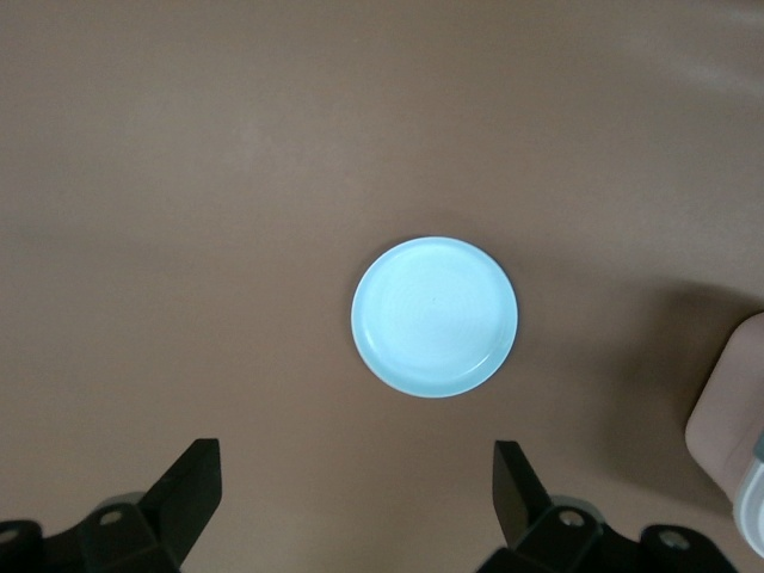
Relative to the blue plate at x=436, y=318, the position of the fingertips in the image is lower.
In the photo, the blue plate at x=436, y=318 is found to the right of the gripper.
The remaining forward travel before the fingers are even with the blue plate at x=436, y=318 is 37.3 cm.
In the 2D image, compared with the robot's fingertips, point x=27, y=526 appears lower.
